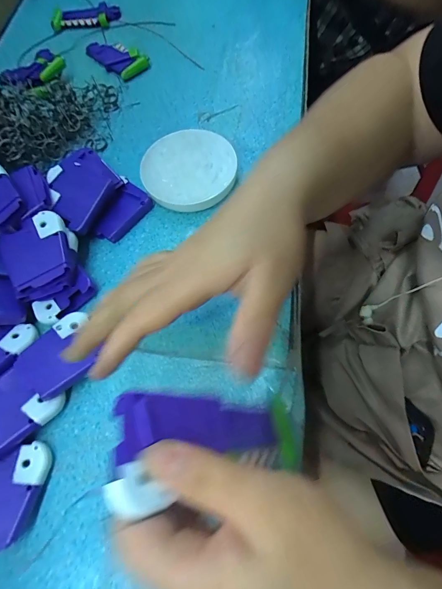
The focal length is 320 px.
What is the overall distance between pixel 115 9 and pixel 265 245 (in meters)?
0.499

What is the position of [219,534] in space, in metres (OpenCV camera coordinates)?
(0.000, 0.097, 0.127)

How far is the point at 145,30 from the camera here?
426 mm

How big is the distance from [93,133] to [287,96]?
0.721 ft

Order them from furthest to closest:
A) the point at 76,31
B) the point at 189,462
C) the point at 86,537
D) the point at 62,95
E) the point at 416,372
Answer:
the point at 76,31 → the point at 62,95 → the point at 416,372 → the point at 86,537 → the point at 189,462

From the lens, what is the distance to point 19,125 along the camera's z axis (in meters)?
0.320

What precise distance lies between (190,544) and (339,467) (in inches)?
10.76

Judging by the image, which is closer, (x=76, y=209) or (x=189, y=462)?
(x=189, y=462)

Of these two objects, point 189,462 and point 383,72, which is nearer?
point 189,462

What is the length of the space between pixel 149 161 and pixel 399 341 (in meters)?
0.300

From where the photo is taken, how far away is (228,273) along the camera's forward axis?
0.167 metres

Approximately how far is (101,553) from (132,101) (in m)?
0.427

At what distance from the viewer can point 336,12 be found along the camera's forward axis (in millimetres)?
526

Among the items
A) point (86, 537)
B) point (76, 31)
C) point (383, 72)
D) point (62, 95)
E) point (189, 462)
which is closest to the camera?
point (189, 462)

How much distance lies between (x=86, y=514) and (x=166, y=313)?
16.3 centimetres

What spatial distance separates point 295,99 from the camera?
0.361 meters

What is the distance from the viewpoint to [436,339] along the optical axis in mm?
234

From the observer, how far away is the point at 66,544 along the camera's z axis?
21.6 cm

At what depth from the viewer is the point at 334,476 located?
33.7 cm

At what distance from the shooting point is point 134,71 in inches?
15.50

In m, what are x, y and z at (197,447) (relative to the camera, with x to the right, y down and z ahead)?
(-0.010, 0.069, 0.144)

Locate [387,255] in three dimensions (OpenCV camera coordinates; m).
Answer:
(0.203, -0.046, 0.376)

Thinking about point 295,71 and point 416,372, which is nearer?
point 416,372
